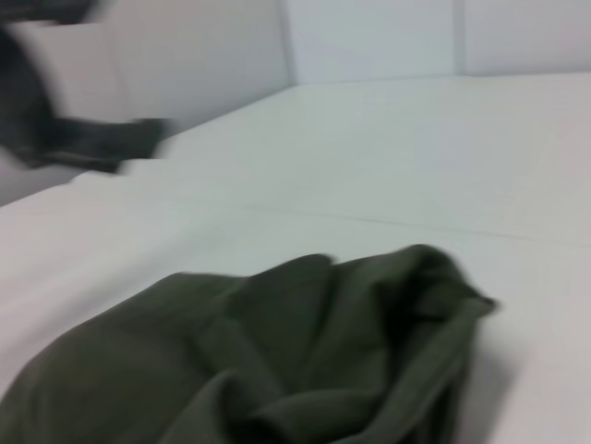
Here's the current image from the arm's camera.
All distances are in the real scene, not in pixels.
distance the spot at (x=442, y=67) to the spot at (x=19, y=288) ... 0.830 metres.
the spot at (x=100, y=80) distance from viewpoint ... 1.009 metres.
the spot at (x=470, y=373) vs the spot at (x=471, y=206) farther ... The spot at (x=471, y=206).
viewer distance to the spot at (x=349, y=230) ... 0.521 metres.
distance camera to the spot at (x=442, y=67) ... 1.066 metres.
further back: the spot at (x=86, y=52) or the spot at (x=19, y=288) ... The spot at (x=86, y=52).
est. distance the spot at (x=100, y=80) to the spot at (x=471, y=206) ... 0.750 metres.
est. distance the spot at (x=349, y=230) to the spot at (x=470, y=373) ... 0.229 metres.
